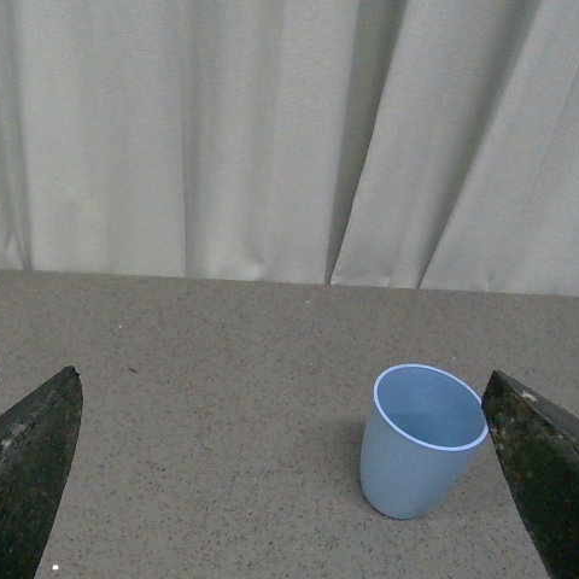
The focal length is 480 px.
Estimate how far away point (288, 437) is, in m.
0.443
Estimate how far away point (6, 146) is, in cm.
57.2
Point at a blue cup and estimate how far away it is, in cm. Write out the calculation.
Pixel: (426, 425)
Endpoints: (405, 518), (440, 370)
Apparent size = √((440 − 405)² + (518 − 370)²) = 152 px
Real size ≈ 11.9 cm
Depth = focal length × real size ÷ apparent size = 480 × 11.9 ÷ 152 = 37.6 cm
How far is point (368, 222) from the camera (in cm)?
60.2
